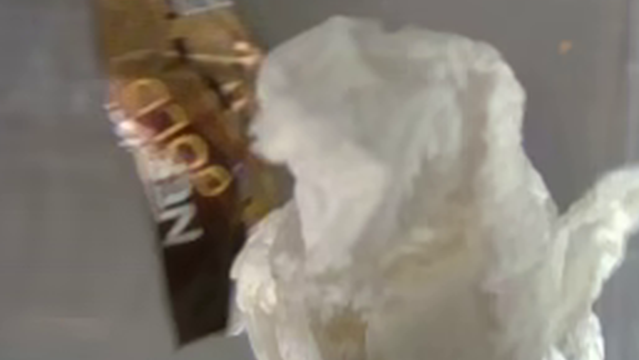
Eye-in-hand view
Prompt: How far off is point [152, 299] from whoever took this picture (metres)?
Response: 0.224 metres

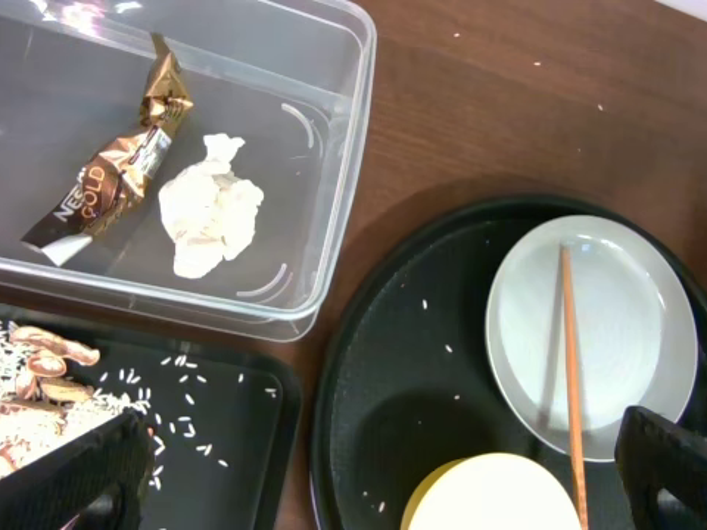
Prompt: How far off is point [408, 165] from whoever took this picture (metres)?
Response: 0.381 metres

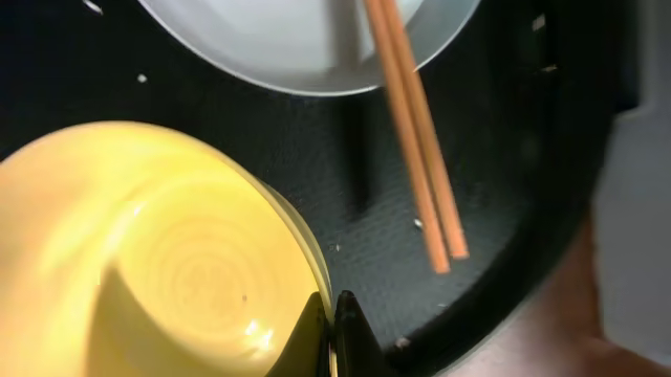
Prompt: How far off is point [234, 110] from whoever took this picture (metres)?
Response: 0.171 metres

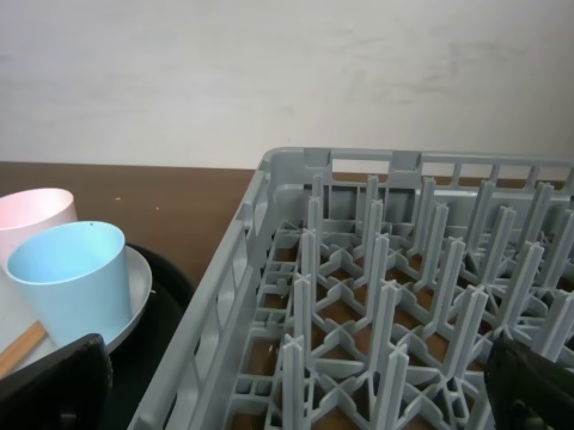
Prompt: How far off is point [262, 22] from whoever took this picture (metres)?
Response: 0.533 metres

